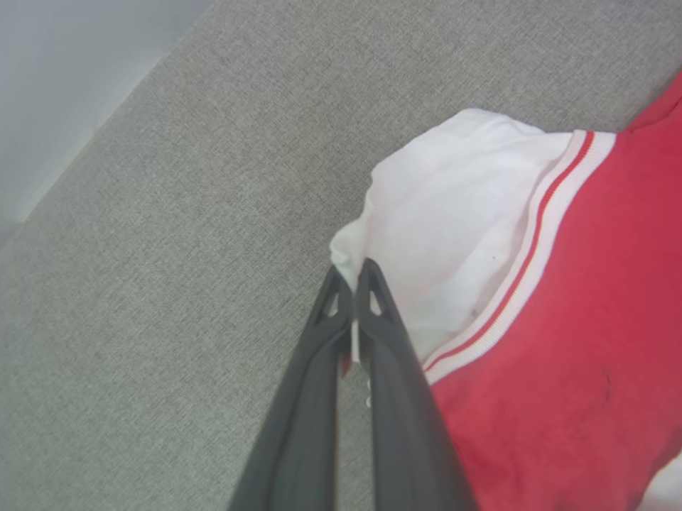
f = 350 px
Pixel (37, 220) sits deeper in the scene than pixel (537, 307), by 5.6 centimetres.
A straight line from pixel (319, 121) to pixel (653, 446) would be 22.5 centimetres long.
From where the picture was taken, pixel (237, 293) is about 18.3 centimetres away.
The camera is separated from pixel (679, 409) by 14.4 centimetres.
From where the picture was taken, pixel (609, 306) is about 15.1 centimetres away.
